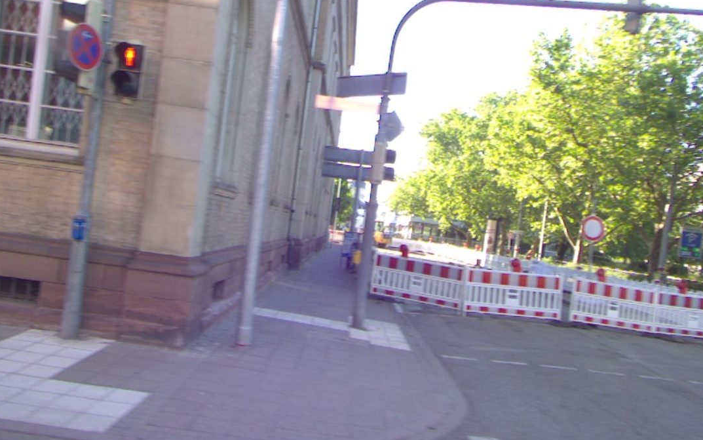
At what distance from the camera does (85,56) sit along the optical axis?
6066 mm

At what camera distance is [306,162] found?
63.2ft

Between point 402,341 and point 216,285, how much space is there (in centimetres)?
293

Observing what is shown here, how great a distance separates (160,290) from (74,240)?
3.24ft

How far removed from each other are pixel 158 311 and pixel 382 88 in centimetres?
561

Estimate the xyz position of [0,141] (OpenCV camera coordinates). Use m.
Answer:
(-3.85, -0.83, 7.08)

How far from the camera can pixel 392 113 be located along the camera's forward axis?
10837 millimetres

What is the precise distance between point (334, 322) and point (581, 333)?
218 inches

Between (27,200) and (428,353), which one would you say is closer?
(27,200)

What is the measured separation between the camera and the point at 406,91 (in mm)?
10479

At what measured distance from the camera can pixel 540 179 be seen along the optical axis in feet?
166

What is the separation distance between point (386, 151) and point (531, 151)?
36804 millimetres

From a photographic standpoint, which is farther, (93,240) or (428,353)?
(428,353)

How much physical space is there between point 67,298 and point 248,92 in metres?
4.33

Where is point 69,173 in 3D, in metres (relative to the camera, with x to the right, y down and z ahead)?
(-3.02, -0.48, 6.88)

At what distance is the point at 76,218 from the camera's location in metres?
6.50

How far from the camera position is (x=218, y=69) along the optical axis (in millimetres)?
7117

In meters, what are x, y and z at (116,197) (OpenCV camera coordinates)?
(-2.52, -0.23, 6.90)

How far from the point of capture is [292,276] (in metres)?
16.9

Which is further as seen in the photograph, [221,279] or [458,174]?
[458,174]

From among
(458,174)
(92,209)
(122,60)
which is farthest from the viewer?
(458,174)

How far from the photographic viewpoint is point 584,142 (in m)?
35.4

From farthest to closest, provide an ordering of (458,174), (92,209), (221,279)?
(458,174) > (221,279) > (92,209)
